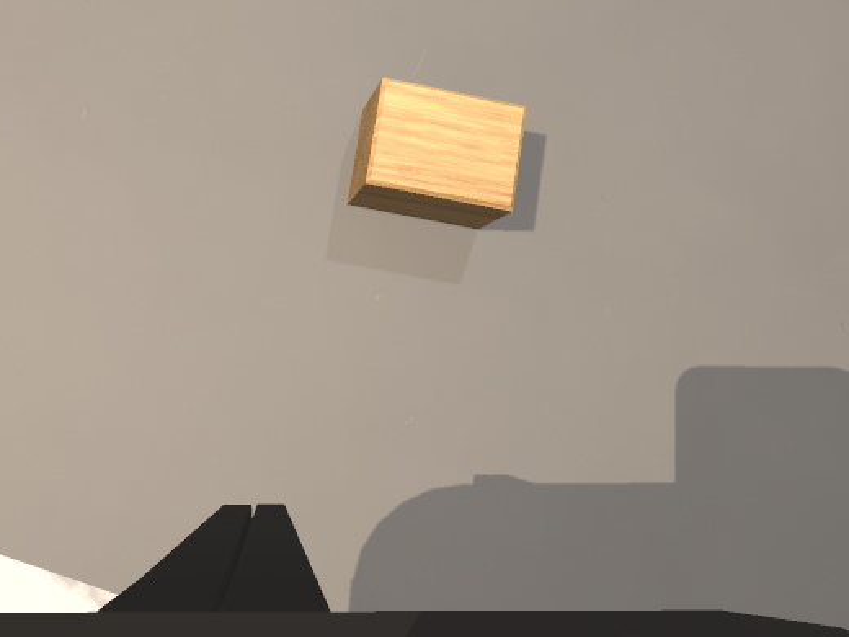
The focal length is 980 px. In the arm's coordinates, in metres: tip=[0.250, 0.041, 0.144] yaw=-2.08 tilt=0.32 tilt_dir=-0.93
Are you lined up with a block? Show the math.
Block: pixel (436, 154)
Where the gripper would land: (225, 447)
Gap right in the picture ~ 0.054 m
Gap up in the picture ~ 0.076 m
Picture right, in the arm's axes = (cos(yaw), sin(yaw)) = (cos(-2.08), sin(-2.08)) = (-0.487, -0.873)
Picture up, in the arm's axes = (-sin(yaw), cos(yaw)) = (0.873, -0.487)
Move = gap right * picture right + gap up * picture up = 0.054 * (-0.487, -0.873) + 0.076 * (0.873, -0.487) = (0.040, -0.084) m
New position = tip + move = (0.250, 0.041) + (0.040, -0.084) = (0.290, -0.043) m
Length of the move = sqrt(0.040**2 + (-0.084)**2) = 0.093 m
Lined up (within 0.02 m)? 0.093 >= 0.02, so no
